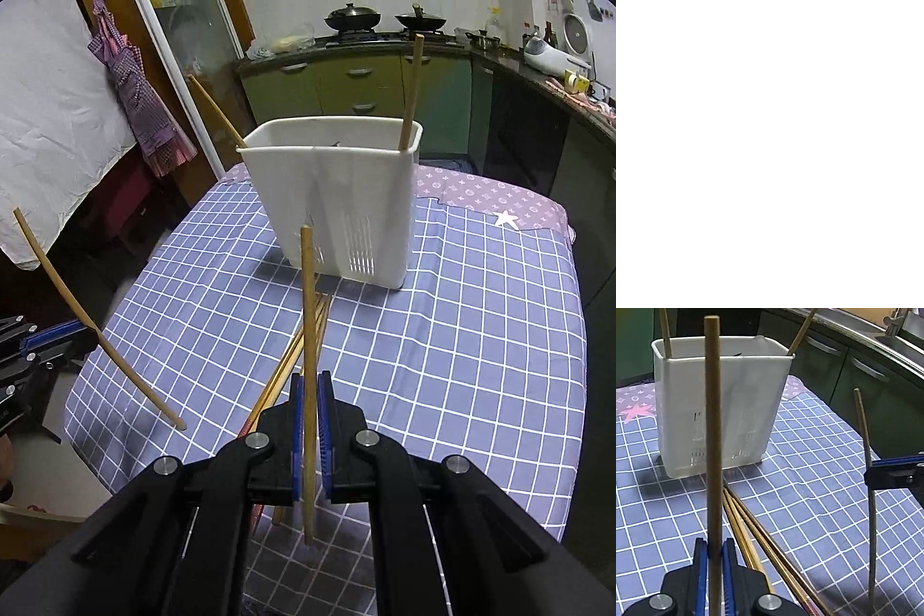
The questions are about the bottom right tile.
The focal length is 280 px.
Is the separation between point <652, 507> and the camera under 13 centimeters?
no
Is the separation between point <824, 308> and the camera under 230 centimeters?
yes
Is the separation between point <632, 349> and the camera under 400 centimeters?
yes
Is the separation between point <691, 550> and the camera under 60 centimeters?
yes
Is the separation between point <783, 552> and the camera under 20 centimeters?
no
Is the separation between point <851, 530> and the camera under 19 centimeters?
no
